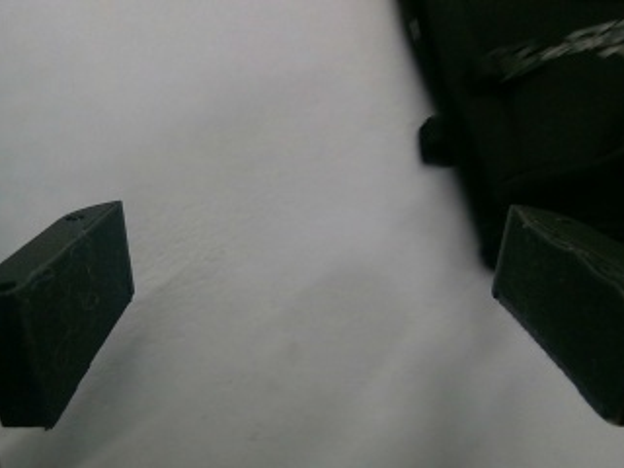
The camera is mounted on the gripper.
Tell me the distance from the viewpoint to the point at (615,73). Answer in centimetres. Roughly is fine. 11
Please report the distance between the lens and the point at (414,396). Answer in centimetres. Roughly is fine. 11
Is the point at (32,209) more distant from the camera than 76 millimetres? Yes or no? yes
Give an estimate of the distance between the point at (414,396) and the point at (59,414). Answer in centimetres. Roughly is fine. 8
